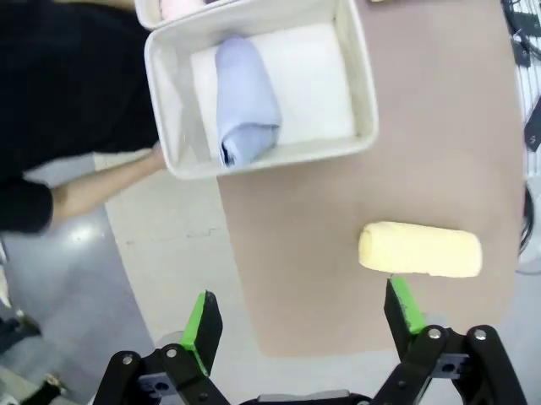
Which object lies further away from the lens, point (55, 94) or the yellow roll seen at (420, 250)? yellow roll seen at (420, 250)
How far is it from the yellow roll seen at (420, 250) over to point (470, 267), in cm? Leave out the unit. 12.4
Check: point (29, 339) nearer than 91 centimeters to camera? no
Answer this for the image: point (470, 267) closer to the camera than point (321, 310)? yes
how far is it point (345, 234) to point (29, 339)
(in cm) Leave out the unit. 241.5
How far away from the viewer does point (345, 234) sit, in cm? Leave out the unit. 54.5
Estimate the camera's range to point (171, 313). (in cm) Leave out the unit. 148.9
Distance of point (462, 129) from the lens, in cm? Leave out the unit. 49.0
